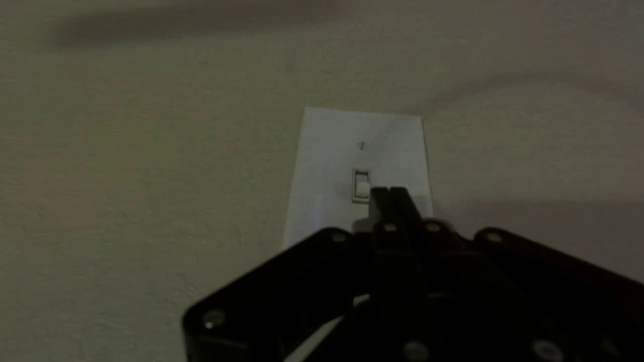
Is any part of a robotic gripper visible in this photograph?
Yes, a dark gripper is visible in the lower part of the photograph.
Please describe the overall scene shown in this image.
The image shows a pale, dimly lit wall with a white switch plate mounted near the centre. A dark gripper extends from the bottom edge and partly covers the plate. Soft shadows fall across the wall.
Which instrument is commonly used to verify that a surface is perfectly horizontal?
A spirit level.
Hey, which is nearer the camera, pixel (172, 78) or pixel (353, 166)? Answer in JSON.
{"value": "pixel (353, 166)"}
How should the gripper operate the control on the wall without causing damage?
It should nudge the toggle gently with a closed fingertip, moving along the direction of the toggle's travel and avoiding hard pressure against the plate.
